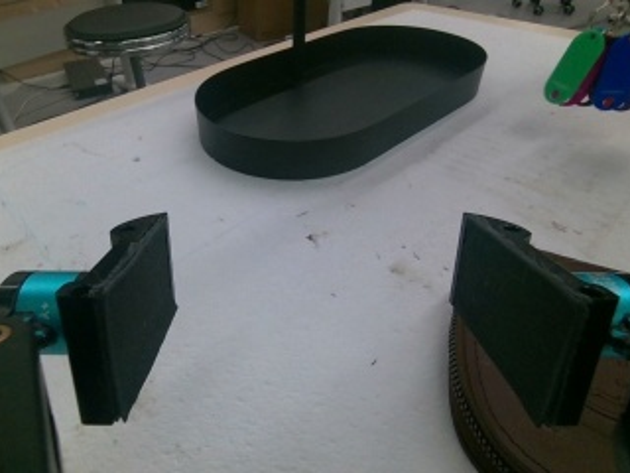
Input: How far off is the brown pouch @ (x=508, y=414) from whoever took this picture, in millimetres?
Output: 150
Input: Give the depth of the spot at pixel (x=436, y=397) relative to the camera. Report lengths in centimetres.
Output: 18
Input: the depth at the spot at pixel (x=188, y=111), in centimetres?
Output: 37
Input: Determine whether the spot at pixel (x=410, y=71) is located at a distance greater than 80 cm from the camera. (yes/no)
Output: No
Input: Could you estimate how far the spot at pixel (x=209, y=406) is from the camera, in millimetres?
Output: 169
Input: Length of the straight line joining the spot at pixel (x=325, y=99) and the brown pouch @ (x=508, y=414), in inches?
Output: 12
